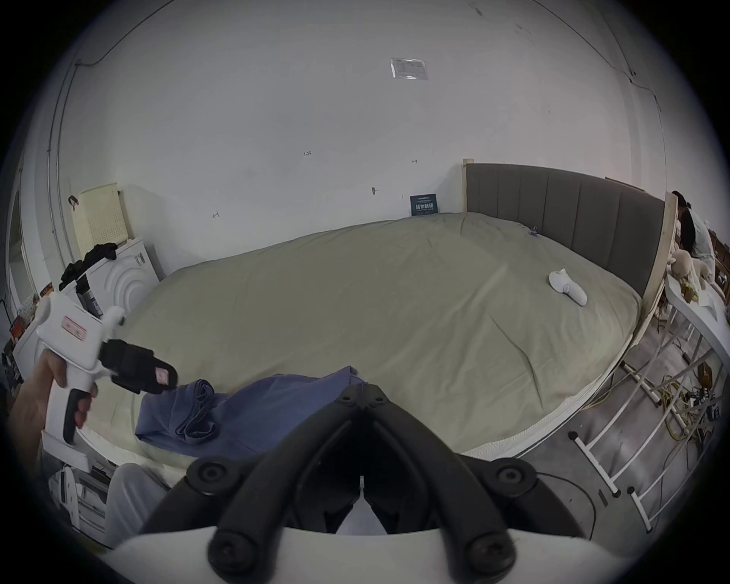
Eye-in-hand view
distant one of pixel <332, 172>, pixel <332, 438>	Pixel <332, 172>.
greater camera distance (pixel <272, 172>, pixel <372, 310>)	Pixel <272, 172>.
pixel <298, 153> camera range	101.2 cm.
pixel <358, 233> depth	102.0 cm.
line length pixel <272, 172> to pixel <526, 137>	183.5 cm.
pixel <526, 137> z distance from camera	106.2 cm.
line length pixel <298, 153> to pixel <358, 233>	59.6 cm.
